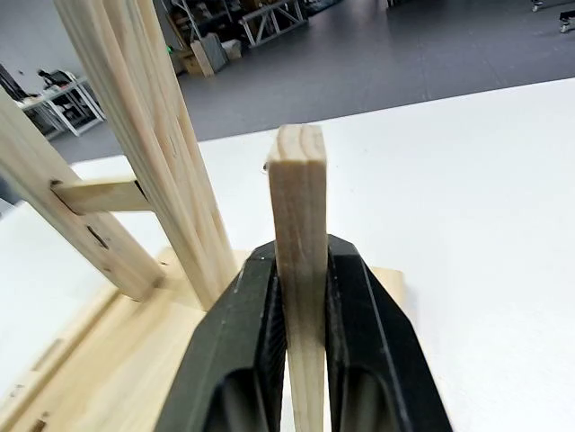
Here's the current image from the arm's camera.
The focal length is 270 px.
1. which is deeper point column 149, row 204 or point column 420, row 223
point column 420, row 223
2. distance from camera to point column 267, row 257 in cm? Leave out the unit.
7.7
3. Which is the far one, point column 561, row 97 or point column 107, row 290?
point column 561, row 97
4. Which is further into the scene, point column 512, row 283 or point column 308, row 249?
point column 512, row 283
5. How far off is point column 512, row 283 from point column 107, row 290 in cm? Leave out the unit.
38.0
